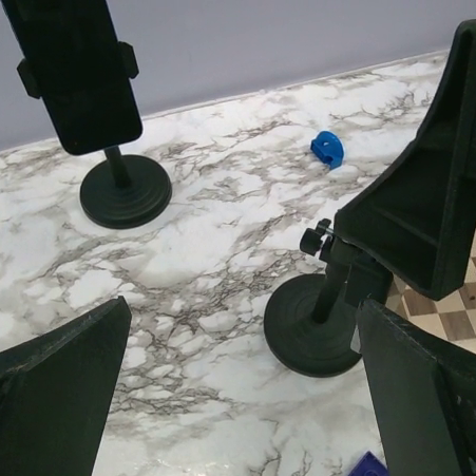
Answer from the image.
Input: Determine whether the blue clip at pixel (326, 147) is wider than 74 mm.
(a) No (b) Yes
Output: a
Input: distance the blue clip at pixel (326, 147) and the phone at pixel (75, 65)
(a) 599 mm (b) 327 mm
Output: b
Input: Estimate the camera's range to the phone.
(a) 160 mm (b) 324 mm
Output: b
